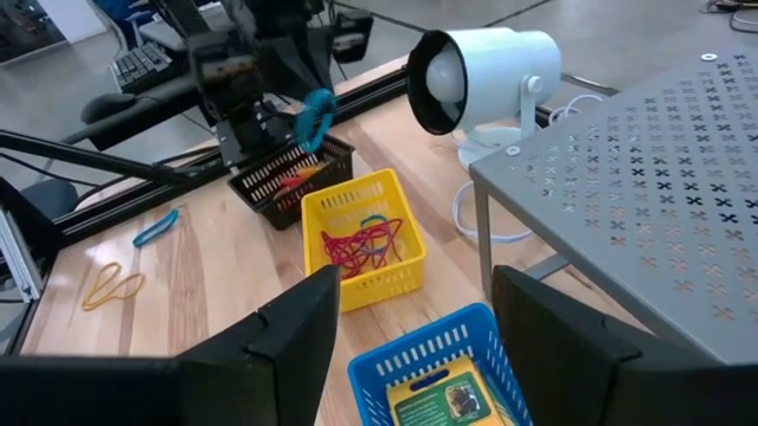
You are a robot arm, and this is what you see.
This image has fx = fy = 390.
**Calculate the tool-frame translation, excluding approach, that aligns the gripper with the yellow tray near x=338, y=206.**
Move the gripper 6.1cm to the left and 10.1cm down.

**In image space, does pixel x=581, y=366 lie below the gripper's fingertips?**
Yes.

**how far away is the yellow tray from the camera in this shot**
Estimated at 46.9cm.

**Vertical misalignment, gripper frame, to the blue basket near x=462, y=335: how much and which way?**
13.8cm down relative to the gripper axis.

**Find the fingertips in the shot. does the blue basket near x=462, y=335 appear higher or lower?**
The blue basket near x=462, y=335 is lower in the shot.

